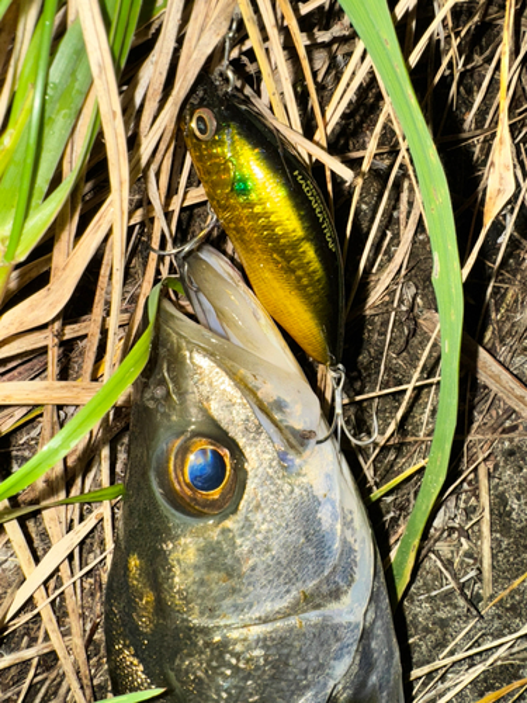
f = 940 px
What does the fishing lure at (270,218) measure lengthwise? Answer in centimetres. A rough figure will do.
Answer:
7 cm
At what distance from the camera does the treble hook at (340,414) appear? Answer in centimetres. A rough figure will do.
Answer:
22 cm
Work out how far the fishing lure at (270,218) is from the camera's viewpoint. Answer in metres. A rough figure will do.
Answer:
0.20 m
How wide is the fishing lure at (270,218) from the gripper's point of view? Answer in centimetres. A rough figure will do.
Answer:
2 cm
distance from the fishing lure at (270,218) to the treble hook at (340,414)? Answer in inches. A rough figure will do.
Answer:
2 in
